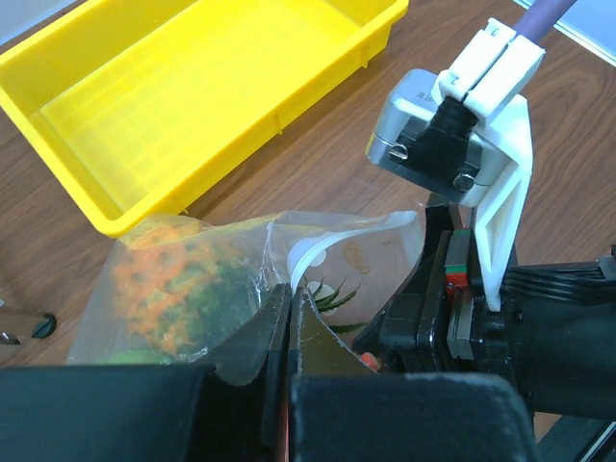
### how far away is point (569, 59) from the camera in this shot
42.0 cm

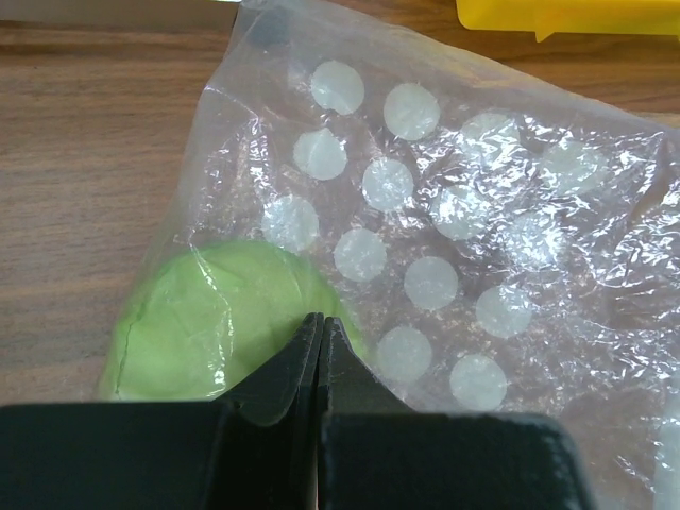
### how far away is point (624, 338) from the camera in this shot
23.3 cm

